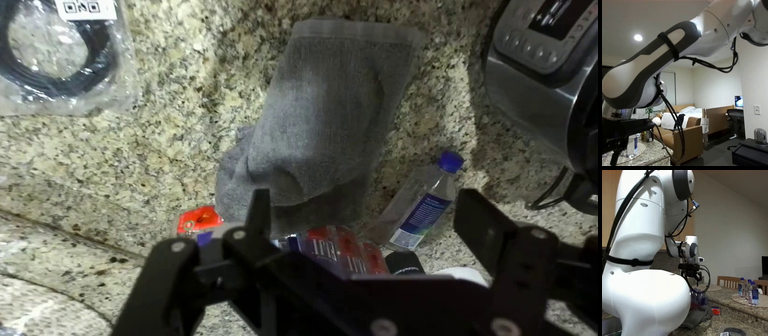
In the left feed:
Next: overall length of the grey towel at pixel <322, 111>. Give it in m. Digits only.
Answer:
0.284
